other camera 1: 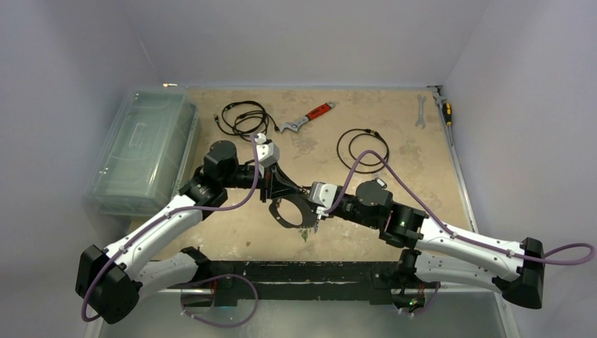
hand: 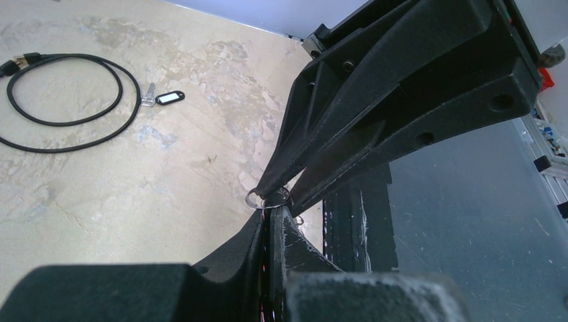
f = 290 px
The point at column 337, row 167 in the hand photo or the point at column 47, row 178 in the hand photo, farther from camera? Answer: the point at column 47, row 178 in the hand photo
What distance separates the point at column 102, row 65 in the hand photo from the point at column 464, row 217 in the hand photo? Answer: 26.3 inches
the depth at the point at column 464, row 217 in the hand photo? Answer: 19.8 inches
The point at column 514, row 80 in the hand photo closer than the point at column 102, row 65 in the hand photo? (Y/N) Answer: Y
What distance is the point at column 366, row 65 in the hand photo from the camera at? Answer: 4.6 inches
